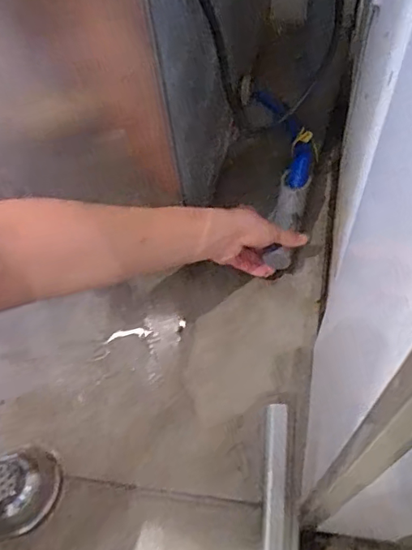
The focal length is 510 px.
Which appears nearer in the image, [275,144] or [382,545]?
[382,545]

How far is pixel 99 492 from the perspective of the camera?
618 mm

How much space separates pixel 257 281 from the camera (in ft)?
2.373

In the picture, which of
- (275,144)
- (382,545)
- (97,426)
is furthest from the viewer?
(275,144)

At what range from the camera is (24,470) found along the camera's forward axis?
23.74 inches

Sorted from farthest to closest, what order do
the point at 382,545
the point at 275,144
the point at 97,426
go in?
the point at 275,144, the point at 97,426, the point at 382,545

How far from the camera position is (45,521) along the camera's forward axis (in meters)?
0.612

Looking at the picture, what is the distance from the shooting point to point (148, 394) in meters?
0.668

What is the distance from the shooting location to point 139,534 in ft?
1.952

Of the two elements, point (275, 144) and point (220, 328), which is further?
point (275, 144)

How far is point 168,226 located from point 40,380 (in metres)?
0.304

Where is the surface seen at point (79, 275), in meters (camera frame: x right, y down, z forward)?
(-0.100, -0.003, 0.447)

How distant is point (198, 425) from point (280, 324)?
16.1 centimetres

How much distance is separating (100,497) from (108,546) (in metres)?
0.047

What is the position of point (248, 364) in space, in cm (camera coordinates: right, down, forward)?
(6.0, 11.1, 67.8)

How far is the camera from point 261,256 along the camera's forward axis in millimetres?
668

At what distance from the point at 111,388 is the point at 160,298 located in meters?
0.125

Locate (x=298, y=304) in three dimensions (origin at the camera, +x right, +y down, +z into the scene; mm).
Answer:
(131, 38, 704)

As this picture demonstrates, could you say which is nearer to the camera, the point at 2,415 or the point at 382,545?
the point at 382,545

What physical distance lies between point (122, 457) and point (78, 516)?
2.74 inches

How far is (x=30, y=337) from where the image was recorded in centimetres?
71.6

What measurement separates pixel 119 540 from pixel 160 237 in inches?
12.96

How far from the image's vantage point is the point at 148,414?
65.9 cm
